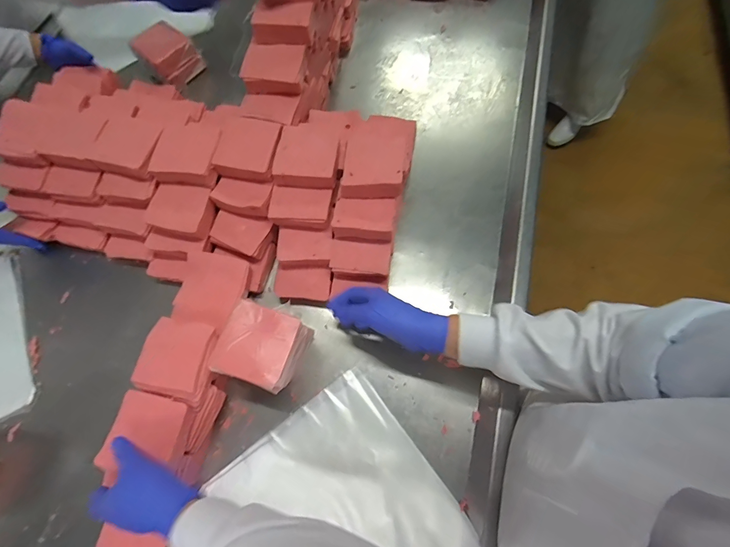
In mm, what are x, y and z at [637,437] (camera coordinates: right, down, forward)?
(190, 114, 251)

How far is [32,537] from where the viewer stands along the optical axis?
511 mm

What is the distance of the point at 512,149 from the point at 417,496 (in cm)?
60.3

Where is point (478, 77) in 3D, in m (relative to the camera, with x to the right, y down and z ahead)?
(0.232, -0.402, 0.743)

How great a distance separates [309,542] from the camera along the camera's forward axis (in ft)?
1.046

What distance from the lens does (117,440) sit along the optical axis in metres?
0.433

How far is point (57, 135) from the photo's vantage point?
0.582 meters

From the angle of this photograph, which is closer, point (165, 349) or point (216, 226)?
point (165, 349)

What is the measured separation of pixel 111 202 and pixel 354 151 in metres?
0.404

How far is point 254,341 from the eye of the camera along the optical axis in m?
0.452

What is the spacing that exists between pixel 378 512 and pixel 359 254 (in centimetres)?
36.5

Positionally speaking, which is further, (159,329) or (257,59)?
(257,59)

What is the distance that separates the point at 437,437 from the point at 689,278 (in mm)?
1749

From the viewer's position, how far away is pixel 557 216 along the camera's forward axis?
1.813m

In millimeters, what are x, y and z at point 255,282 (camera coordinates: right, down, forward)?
(-177, 14, 579)

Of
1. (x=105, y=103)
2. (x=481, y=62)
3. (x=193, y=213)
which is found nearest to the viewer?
(x=193, y=213)

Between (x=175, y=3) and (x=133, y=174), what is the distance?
1.257 ft

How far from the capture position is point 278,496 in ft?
1.631

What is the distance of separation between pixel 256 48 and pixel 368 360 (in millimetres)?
529

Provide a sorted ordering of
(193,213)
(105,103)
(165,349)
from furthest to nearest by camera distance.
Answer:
(105,103) → (193,213) → (165,349)

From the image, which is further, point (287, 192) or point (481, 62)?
point (481, 62)

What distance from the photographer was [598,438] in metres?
0.286

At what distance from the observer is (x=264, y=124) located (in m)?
0.579
